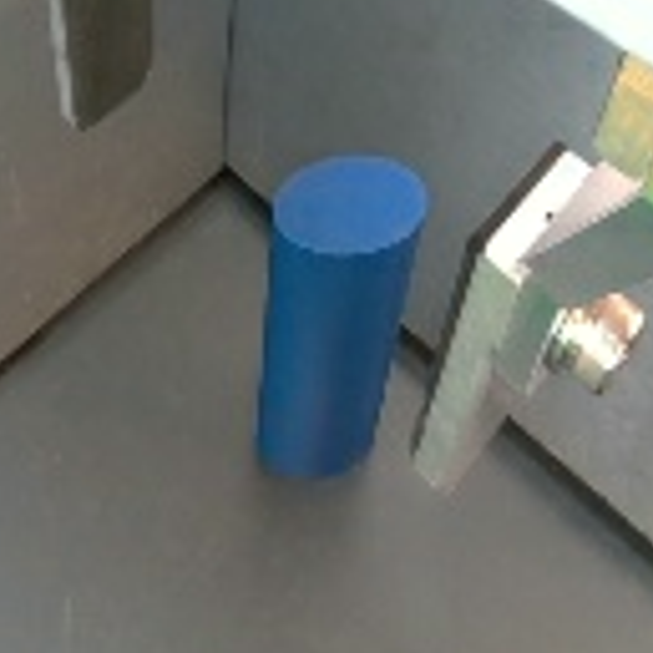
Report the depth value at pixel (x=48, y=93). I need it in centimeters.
35.1 cm
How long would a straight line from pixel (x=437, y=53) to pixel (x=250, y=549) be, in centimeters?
18.5 cm
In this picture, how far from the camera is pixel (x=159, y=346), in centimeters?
36.0 cm
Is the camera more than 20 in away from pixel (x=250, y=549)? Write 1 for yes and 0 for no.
0
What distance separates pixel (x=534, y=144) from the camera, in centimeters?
35.5 cm
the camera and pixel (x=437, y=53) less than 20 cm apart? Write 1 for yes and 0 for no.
0
